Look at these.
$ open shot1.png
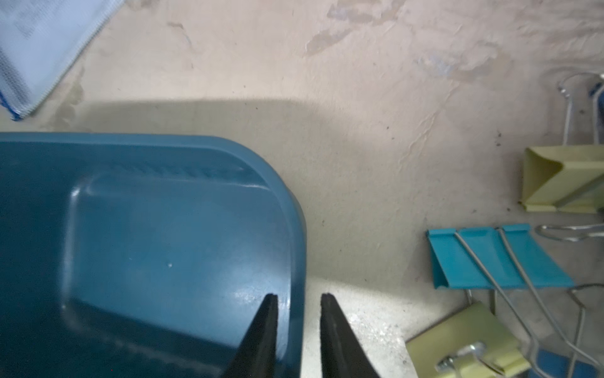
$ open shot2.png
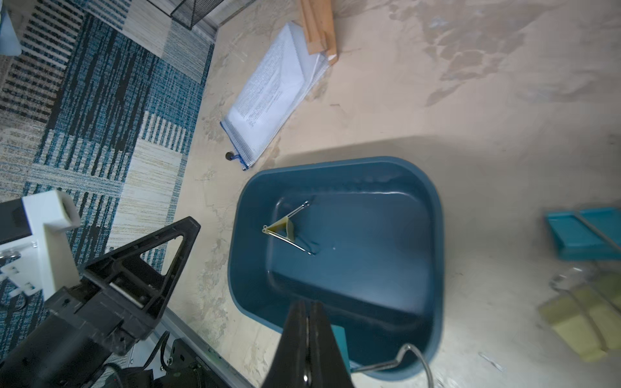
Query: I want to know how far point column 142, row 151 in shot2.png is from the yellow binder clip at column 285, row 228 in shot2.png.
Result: 49.1 cm
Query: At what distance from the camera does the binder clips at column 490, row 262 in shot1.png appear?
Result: 11.3 cm
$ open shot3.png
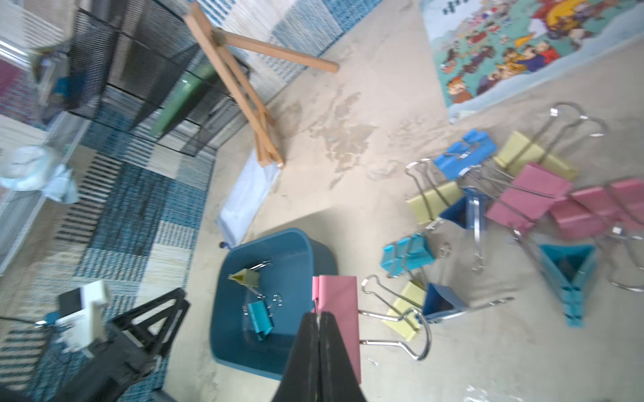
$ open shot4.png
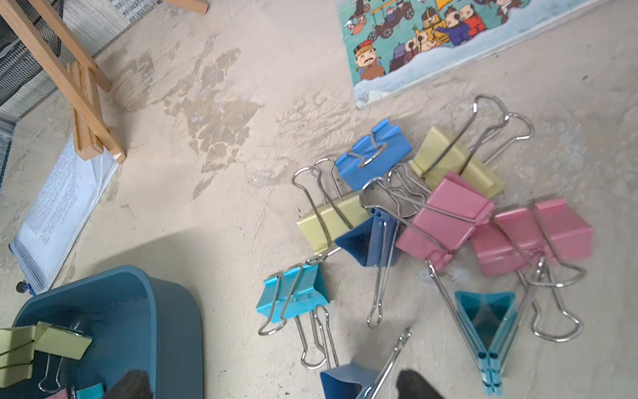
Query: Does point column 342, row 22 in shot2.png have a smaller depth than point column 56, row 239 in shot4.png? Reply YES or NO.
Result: YES
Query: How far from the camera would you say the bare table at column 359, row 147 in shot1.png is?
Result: 14.5 cm
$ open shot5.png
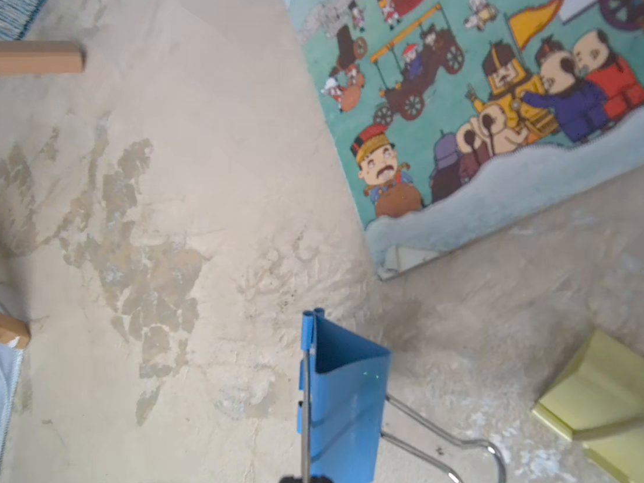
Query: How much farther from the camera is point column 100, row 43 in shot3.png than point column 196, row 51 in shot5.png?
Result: 18.8 cm
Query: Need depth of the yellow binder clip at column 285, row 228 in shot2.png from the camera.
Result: 30.0 cm
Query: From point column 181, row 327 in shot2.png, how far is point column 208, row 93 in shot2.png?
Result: 52.3 cm
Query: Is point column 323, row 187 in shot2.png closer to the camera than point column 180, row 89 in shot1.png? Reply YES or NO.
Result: NO
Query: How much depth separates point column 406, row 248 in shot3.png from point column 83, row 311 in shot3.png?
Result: 4.5 cm
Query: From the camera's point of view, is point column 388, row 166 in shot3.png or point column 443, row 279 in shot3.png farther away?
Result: Point column 388, row 166 in shot3.png
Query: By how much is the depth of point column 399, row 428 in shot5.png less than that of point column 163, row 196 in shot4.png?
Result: 20.1 cm
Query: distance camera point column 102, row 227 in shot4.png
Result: 39.7 cm
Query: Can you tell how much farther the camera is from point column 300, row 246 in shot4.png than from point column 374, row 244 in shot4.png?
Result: 6.8 cm
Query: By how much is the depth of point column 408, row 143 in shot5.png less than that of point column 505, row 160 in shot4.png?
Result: 6.4 cm
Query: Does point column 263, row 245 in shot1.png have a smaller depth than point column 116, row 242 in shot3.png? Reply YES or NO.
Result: YES
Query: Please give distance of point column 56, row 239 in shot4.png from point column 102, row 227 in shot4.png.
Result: 11.0 cm
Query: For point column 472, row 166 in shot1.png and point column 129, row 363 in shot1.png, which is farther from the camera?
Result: Point column 129, row 363 in shot1.png
